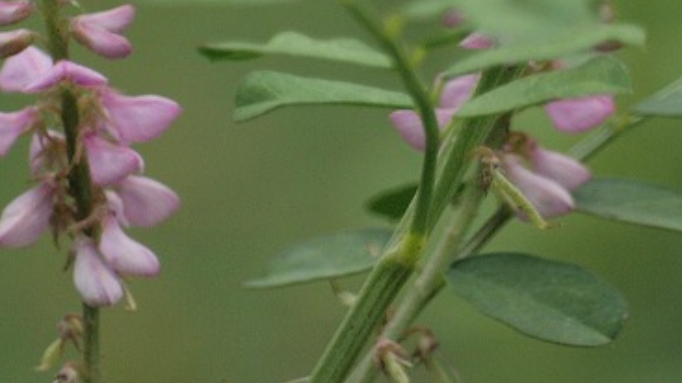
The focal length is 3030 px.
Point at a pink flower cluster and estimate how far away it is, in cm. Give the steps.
Location: (71, 145)
Edges: (23, 0), (121, 298)
Size in pixels = √((121 − 23)² + (298 − 0)²) = 314 px
Physical size ≈ 2.5 cm
Distance from the camera = focal length × physical size / size in pixels = 3030 × 2.5 / 314 = 24.1 cm
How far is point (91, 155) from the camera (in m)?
0.24
